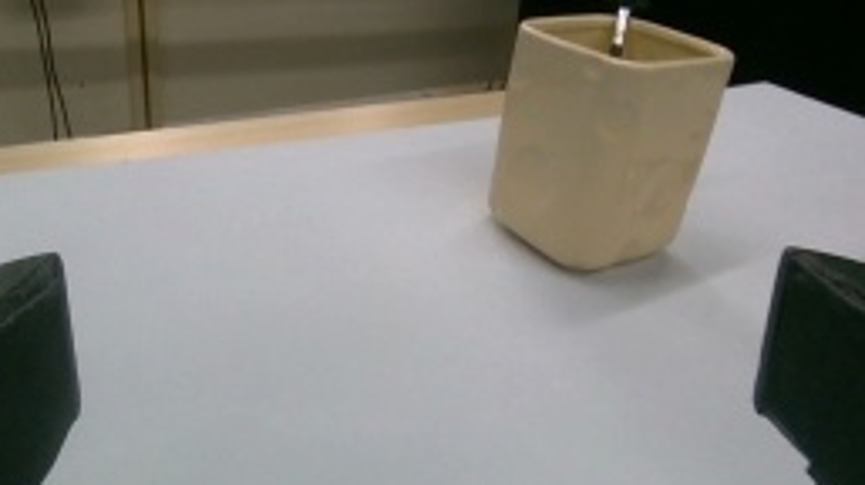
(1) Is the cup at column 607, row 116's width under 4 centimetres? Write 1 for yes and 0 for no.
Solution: 0
